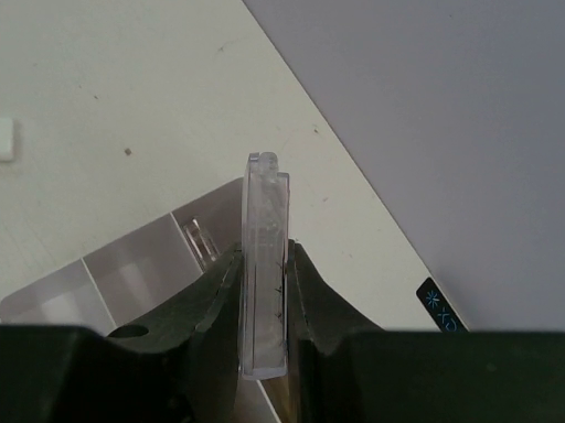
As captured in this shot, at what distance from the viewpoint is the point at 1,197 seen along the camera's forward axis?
0.31 meters

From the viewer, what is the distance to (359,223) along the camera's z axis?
47.0 centimetres

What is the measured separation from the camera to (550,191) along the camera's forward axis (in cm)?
35.9

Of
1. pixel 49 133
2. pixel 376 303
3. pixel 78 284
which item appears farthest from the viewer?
pixel 376 303

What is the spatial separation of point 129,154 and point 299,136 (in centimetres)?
18.3

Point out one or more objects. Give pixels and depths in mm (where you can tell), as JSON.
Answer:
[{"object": "white four-compartment box", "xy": [135, 271], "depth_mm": 335}, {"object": "flat clear palette", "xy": [265, 232]}]

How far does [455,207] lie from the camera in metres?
0.43

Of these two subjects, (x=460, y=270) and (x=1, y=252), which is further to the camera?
(x=460, y=270)

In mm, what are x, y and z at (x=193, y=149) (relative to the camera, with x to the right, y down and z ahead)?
(-83, -58, 403)

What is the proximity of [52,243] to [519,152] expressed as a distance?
380 mm

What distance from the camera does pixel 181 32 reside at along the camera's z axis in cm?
43.9

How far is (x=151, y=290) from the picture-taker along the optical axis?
0.34 m

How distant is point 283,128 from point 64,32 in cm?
22.3

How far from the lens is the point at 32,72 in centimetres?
35.3

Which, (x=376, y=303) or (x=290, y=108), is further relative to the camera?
(x=290, y=108)

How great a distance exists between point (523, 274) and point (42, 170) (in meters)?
0.44

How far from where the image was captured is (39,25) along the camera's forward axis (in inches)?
14.51

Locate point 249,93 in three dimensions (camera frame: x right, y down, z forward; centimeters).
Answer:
(-3.4, -12.6, 45.6)
